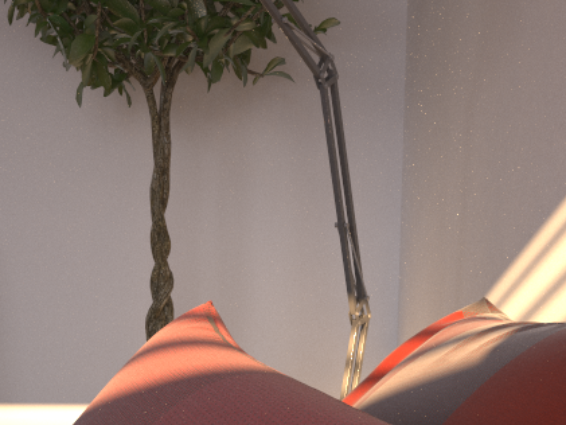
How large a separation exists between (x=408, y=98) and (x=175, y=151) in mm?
555

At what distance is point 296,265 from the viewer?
2856 mm

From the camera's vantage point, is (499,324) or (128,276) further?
(128,276)

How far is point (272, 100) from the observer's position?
2853 millimetres

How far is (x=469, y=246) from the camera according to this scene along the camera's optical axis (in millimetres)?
2141

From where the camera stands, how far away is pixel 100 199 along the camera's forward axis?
9.26 ft

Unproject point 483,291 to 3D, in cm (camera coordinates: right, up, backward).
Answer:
(34, -13, -203)

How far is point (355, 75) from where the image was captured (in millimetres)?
2868

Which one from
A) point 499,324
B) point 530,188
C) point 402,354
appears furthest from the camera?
point 530,188

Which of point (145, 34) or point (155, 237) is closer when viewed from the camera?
point (145, 34)

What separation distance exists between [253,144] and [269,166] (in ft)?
0.20

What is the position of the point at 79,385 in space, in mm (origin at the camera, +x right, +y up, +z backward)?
(-478, -408, -2820)

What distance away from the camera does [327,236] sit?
286cm

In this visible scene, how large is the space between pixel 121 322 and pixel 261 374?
1.93 m

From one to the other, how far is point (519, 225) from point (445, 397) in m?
0.93

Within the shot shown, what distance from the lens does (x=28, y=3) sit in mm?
2461

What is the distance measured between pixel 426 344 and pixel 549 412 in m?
0.41

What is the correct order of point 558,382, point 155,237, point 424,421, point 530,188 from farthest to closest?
1. point 155,237
2. point 530,188
3. point 424,421
4. point 558,382

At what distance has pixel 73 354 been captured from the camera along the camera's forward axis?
9.24ft

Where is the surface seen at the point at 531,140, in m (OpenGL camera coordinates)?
(0.37, 0.11, -1.77)

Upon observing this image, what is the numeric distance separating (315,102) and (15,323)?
0.87 meters

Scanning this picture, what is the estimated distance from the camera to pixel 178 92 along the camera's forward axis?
9.30 ft
